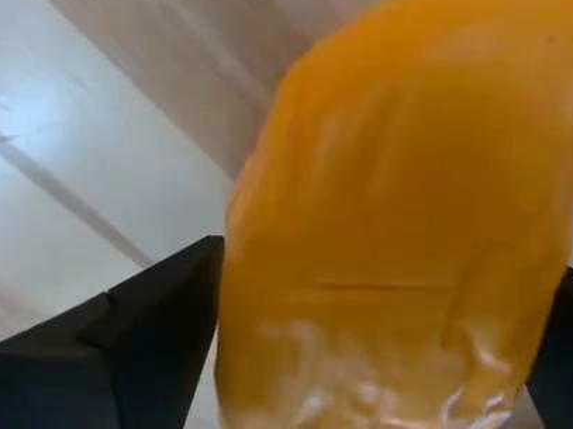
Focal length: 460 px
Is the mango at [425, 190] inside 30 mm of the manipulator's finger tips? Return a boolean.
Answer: false
